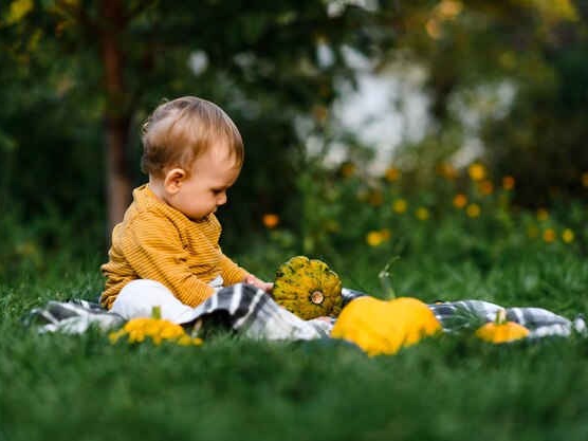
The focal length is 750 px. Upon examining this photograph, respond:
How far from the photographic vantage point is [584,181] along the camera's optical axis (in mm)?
5237

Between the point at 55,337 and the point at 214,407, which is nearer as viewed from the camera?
the point at 214,407

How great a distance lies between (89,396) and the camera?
165 cm

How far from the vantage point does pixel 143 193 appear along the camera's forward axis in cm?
298

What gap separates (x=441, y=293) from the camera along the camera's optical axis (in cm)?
386

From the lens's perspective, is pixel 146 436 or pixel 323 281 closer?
pixel 146 436

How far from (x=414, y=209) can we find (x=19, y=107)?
9.50 ft

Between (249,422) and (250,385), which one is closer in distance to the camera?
(249,422)

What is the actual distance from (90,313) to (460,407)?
1.37 meters

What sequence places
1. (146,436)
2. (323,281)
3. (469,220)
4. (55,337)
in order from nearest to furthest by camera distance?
(146,436) → (55,337) → (323,281) → (469,220)

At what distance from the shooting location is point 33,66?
477cm

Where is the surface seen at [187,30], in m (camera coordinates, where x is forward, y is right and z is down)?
(4.80, -0.68, -1.22)

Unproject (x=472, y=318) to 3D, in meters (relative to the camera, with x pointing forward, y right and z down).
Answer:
(2.35, 0.56, 0.31)

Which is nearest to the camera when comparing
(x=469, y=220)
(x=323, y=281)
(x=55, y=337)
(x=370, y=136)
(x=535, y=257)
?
(x=55, y=337)

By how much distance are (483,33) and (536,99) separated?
1.23 m

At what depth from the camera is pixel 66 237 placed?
5.28 metres

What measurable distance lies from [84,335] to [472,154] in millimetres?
5630

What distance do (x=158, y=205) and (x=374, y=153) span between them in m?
3.42

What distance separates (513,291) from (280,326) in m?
1.76

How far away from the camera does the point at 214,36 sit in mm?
4546

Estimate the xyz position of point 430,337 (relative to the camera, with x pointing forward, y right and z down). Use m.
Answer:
(2.13, 0.39, 0.33)

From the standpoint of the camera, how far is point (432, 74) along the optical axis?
10.7 metres

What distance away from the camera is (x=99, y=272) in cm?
362
